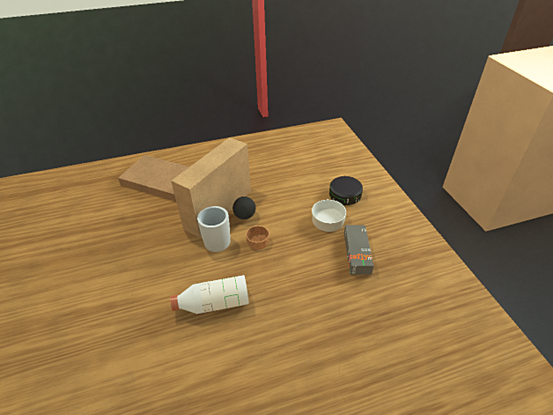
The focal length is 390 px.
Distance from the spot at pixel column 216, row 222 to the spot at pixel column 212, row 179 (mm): 102
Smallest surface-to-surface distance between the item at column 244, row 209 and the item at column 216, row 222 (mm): 45
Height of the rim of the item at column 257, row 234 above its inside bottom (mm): 23
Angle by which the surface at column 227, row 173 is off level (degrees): 90
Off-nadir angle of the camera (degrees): 47
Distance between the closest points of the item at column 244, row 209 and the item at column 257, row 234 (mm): 38
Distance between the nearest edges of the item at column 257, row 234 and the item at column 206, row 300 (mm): 103
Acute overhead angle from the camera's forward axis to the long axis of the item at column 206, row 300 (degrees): 79
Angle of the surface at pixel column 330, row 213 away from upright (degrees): 89
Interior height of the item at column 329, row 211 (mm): 25
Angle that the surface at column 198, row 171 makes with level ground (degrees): 0
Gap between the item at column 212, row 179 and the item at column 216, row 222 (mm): 9
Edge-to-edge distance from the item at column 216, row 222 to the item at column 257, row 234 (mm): 36
